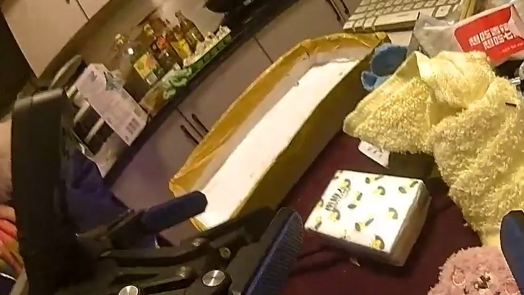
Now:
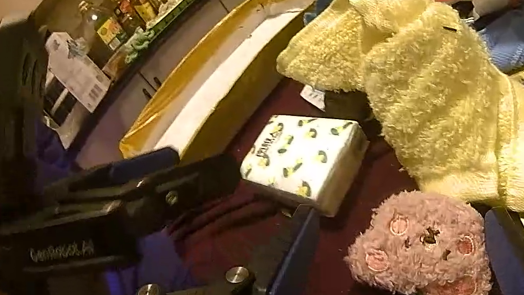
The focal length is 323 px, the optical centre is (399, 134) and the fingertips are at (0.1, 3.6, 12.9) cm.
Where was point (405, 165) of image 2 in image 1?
[470, 221]
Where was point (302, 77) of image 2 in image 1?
[370, 139]
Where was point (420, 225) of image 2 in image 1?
[474, 275]
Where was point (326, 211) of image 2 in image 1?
[396, 261]
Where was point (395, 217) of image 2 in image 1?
[454, 271]
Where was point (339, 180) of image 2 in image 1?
[408, 234]
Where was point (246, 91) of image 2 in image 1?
[303, 144]
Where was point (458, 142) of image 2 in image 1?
[518, 202]
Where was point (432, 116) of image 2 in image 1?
[497, 181]
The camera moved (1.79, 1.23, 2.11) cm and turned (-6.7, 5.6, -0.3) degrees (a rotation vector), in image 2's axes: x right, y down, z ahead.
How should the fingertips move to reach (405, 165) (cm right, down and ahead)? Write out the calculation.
Match in image 1: (470, 221)
Lens distortion: too large to triangulate
Depth ≈ 14.3 cm
Right of the camera = (x - centre x) × depth / focal length = (405 - 399) × 14.3 / 323 = 0.3 cm
Down from the camera = (y - centre y) × depth / focal length = (165 - 134) × 14.3 / 323 = 1.4 cm
From the fingertips = (right, down, depth) - fingertips = (0.3, 1.4, 14.3) - (0.1, 3.6, 12.9) = (0.2, -2.2, 1.4) cm
Is that point where the fingertips would close? no
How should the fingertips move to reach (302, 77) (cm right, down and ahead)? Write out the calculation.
Match in image 1: (370, 139)
Lens distortion: too large to triangulate
Depth ≈ 17.3 cm
Right of the camera ≈ -5.4 cm
Down from the camera ≈ -3.2 cm
From the fingertips = (right, down, depth) - fingertips = (-5.4, -3.2, 17.3) - (0.1, 3.6, 12.9) = (-5.5, -6.8, 4.4) cm
Is that point where the fingertips would close? no
